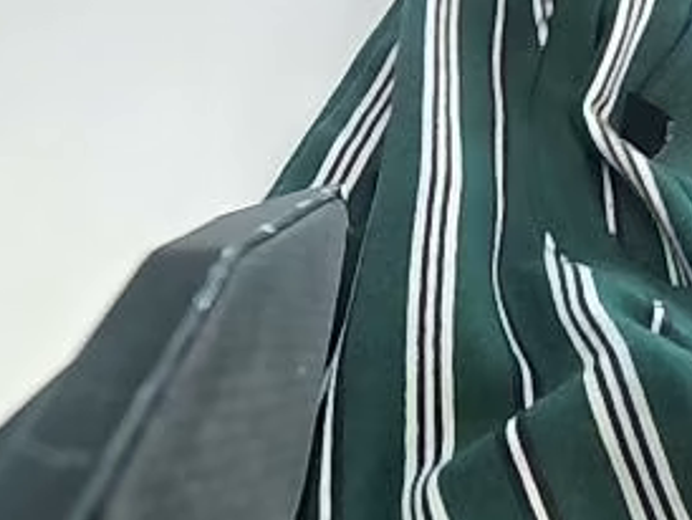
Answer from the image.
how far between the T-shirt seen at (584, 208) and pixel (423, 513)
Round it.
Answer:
9 cm
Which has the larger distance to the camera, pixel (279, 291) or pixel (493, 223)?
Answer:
pixel (493, 223)
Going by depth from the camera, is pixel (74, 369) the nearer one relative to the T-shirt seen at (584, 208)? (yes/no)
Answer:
yes
